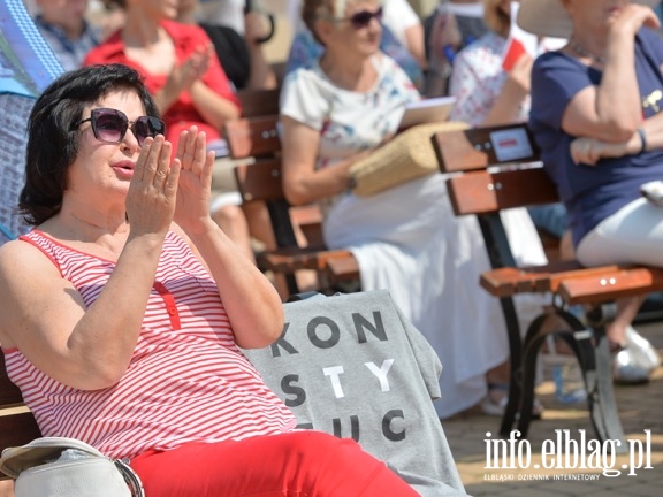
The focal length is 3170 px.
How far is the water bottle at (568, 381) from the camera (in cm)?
1359.4
